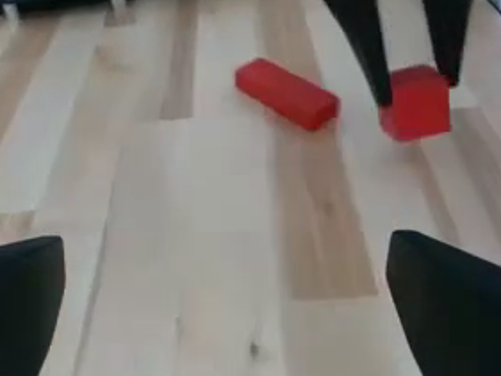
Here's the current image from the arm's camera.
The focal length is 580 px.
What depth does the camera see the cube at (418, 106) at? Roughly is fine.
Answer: From the lens, the cube at (418, 106) is about 0.30 m away.
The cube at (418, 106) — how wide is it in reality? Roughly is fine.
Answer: To grasp the cube at (418, 106), the gripper must open about 0.03 m.
